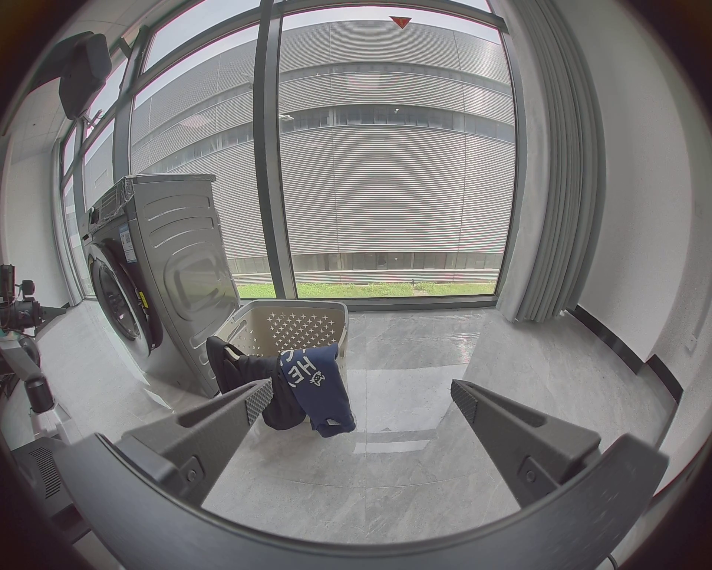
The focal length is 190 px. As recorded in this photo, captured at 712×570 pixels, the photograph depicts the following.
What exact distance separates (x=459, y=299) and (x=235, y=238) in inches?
61.00

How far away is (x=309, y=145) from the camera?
896mm

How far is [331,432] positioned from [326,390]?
0.501 ft

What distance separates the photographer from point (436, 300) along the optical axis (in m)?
1.222

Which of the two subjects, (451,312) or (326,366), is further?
(451,312)

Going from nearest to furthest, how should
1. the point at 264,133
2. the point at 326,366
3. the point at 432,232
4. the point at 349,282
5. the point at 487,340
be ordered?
1. the point at 326,366
2. the point at 264,133
3. the point at 487,340
4. the point at 432,232
5. the point at 349,282

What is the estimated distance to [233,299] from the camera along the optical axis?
0.792 metres

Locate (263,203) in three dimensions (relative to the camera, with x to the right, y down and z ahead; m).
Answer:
(-0.475, -0.416, 0.883)

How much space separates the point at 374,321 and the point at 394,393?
49.7 cm

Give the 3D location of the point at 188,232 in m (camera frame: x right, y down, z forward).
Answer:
(-0.585, -0.182, 0.528)

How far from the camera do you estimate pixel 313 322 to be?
0.668 m

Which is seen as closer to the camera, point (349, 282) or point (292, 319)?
point (292, 319)

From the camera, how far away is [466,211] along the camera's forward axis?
3.366ft

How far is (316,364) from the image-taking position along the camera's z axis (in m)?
0.389

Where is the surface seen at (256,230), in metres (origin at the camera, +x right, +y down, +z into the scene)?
(-0.614, -0.337, 1.090)

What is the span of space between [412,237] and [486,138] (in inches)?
30.41

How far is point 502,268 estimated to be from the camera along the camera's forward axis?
115.1cm

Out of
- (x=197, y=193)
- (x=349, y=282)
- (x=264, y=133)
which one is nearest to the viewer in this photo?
(x=197, y=193)

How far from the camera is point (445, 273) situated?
1203mm

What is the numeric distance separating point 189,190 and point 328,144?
72.5cm

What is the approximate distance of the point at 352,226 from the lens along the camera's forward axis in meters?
1.093

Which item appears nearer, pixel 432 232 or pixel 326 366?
pixel 326 366

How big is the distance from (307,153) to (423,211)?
73.1 cm
